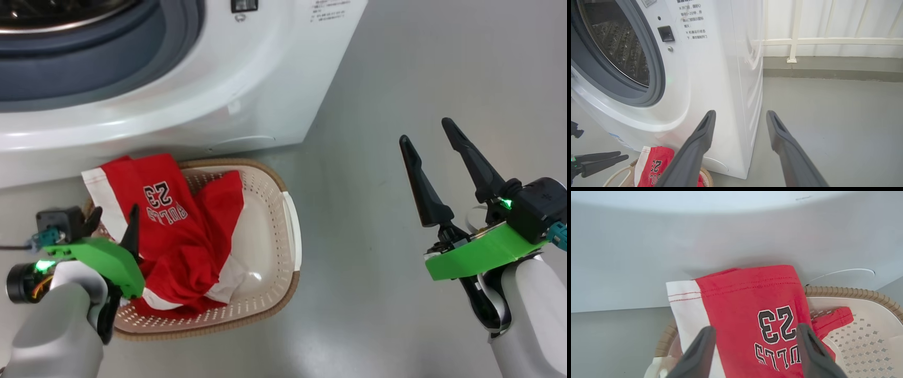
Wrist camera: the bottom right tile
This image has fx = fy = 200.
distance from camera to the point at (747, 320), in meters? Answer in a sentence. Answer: Along the camera's viewing axis, the point at (747, 320) is 0.179 meters out.
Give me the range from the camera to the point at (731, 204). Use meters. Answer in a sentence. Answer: Along the camera's viewing axis, the point at (731, 204) is 0.138 meters out.
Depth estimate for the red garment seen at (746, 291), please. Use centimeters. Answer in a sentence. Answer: The depth of the red garment seen at (746, 291) is 18.0 centimeters.
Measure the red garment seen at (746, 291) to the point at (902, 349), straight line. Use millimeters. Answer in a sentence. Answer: distance from the red garment seen at (746, 291) to the point at (902, 349) is roughly 195 millimeters
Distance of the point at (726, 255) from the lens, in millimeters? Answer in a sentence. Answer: The distance between the lens and the point at (726, 255) is 180 millimeters.
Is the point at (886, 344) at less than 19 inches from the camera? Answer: yes
